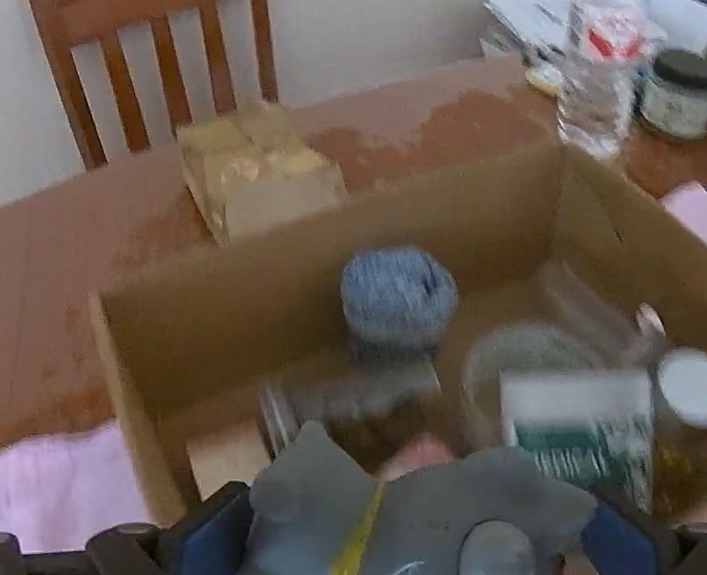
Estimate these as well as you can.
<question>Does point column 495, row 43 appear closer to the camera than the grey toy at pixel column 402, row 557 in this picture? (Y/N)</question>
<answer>N</answer>
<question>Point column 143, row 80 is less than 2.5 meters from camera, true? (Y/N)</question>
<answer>Y</answer>
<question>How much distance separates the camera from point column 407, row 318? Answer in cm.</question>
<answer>32.9</answer>
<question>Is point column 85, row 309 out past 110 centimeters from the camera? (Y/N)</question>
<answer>N</answer>
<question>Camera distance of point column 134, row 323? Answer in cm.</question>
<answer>31.0</answer>
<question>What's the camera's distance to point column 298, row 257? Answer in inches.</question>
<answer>13.2</answer>
